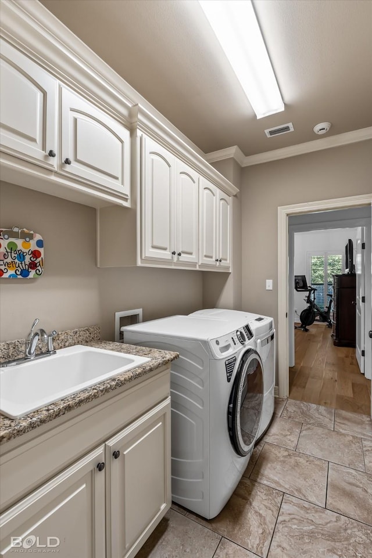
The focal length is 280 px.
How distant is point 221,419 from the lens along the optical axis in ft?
4.84

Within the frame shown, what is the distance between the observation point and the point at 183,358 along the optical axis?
155 centimetres

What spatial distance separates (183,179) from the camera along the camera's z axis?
2055 mm

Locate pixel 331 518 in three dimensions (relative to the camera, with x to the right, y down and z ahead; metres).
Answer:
(0.78, 1.29, 1.51)

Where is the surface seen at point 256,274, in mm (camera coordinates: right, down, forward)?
(757, -50, 3016)

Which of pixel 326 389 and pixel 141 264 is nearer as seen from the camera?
pixel 141 264

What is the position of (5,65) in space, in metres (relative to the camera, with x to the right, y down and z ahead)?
(-0.65, -0.77, 1.01)

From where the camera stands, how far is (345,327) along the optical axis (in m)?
5.30

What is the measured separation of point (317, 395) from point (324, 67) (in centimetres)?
295

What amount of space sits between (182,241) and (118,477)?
143cm

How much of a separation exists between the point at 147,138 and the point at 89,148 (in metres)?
0.47

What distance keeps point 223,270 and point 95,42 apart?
190 cm

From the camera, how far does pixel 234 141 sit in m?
2.65

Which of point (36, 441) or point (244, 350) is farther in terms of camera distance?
point (244, 350)

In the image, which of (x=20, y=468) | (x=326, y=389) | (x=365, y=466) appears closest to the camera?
(x=20, y=468)

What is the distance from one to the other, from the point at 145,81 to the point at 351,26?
1.19 metres

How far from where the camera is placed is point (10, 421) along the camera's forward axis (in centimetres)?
77

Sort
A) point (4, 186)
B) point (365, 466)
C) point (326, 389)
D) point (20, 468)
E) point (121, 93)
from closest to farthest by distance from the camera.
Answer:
point (20, 468) < point (4, 186) < point (121, 93) < point (365, 466) < point (326, 389)

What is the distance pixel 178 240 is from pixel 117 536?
5.15 ft

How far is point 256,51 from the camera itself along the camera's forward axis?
1578 mm

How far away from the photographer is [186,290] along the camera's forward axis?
2789mm

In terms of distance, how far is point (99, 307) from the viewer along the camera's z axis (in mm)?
1813
